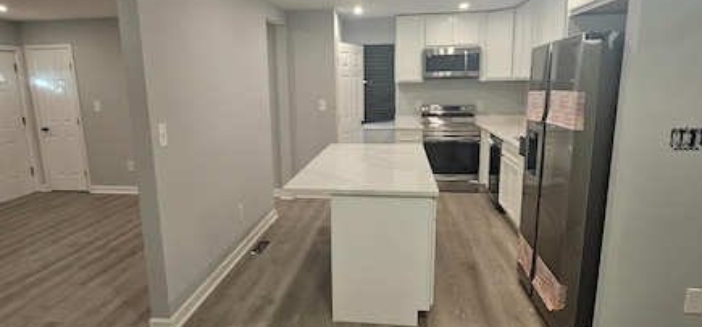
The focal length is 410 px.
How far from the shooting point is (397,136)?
217 inches

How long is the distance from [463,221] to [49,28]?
5738 millimetres

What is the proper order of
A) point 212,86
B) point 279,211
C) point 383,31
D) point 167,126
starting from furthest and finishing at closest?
point 383,31 → point 279,211 → point 212,86 → point 167,126

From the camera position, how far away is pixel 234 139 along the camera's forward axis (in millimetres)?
3554

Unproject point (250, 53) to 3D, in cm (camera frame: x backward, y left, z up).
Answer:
(-388, 95, 104)

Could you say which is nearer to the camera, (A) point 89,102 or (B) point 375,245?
(B) point 375,245

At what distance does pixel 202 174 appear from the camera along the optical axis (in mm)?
2956

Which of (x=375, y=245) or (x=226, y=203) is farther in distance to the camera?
(x=226, y=203)

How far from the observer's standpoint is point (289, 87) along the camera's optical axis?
205 inches

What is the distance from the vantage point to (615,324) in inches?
86.1

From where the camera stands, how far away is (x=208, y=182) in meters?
3.07

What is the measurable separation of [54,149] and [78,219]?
176 cm

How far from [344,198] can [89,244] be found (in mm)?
2884

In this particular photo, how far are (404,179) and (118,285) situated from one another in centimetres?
228

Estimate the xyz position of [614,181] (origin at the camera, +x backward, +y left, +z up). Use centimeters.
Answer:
(-207, -128, -9)

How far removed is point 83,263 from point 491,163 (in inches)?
169

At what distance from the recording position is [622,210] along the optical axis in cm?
207

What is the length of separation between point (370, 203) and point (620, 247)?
128cm

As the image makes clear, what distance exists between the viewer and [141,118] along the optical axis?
2.29 meters

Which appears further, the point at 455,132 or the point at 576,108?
the point at 455,132

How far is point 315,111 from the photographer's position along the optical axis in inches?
206

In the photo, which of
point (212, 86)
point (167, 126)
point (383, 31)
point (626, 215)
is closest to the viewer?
point (626, 215)

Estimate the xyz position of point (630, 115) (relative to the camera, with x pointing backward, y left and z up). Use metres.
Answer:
(-1.98, -1.30, 0.23)
